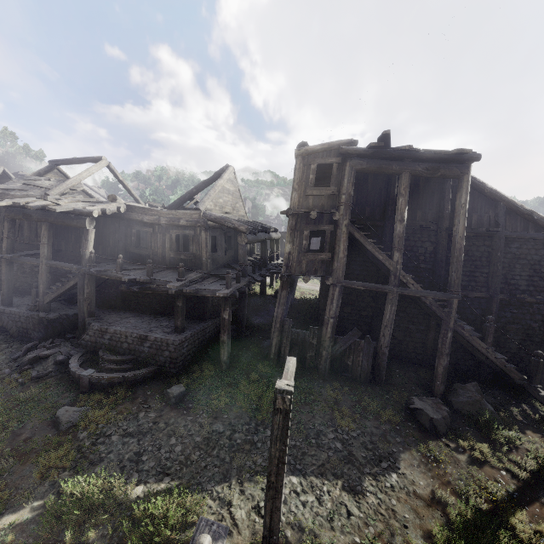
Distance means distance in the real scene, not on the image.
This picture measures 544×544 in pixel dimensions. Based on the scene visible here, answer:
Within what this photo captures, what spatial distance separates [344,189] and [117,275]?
420 inches

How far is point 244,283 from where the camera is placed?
12.8 meters

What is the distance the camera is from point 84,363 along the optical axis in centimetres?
1135

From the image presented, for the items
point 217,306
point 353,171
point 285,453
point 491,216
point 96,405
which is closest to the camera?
point 285,453

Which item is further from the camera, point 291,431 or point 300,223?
point 300,223

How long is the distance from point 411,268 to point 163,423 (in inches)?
487

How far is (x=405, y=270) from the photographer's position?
13311 mm

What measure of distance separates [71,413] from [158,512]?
4997mm

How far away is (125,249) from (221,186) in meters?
6.31

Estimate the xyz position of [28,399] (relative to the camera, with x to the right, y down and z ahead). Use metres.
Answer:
(-8.65, 4.53, 9.69)

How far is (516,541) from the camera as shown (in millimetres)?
6403

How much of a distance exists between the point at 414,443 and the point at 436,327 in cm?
605

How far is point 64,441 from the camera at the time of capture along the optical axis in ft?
27.2

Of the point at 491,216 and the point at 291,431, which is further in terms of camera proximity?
the point at 491,216

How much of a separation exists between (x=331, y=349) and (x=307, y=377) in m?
1.57

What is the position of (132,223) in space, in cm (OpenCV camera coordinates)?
(-750, -261, 1464)

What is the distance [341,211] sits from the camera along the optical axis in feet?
37.6

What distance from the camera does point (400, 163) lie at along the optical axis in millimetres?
10953

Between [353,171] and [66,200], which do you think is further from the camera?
[66,200]

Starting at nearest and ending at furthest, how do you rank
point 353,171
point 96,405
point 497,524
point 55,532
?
point 55,532
point 497,524
point 96,405
point 353,171

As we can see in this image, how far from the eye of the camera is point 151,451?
814 centimetres

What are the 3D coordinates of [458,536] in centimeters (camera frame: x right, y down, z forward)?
(456, 647, 667)

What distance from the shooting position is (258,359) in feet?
41.3
